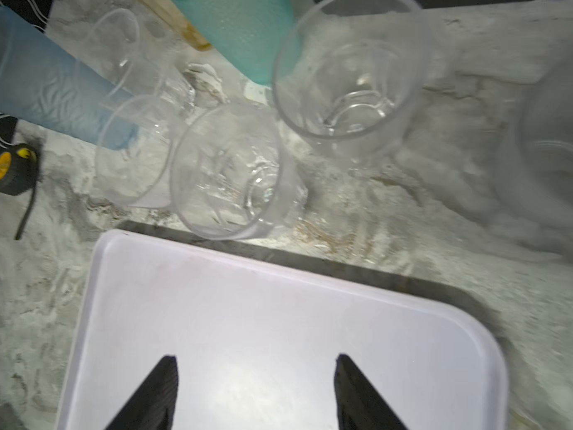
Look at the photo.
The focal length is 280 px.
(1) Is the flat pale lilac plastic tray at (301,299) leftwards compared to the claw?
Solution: no
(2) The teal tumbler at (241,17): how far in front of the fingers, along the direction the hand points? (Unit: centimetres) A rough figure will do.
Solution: around 17 cm
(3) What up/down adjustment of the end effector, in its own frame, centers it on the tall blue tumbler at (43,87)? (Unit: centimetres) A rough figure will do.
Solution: 7 cm up
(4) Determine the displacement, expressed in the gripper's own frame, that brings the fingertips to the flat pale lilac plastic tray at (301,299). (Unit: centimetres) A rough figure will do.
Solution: 3 cm to the right, 7 cm down and 11 cm forward
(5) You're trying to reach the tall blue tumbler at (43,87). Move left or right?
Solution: left
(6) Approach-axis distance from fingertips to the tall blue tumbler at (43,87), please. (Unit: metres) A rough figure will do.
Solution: around 0.24 m
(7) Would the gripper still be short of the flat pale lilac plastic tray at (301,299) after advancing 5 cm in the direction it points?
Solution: yes
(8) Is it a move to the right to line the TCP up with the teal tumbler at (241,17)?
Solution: no
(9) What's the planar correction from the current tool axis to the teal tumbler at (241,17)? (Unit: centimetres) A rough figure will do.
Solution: 1 cm to the left and 12 cm up
